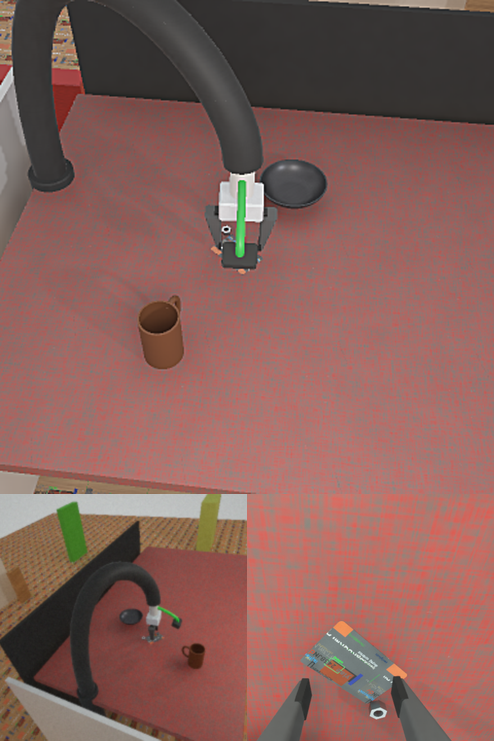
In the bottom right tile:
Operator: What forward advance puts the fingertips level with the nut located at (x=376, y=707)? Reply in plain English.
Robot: 10 mm in the pointing direction.
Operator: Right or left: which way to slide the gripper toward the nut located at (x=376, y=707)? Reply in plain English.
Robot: Right, I think.
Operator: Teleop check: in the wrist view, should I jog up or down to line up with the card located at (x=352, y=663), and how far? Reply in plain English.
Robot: About 9 mm up.
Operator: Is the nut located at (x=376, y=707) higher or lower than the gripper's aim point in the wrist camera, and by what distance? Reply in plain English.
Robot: 42 mm down in the tool frame.
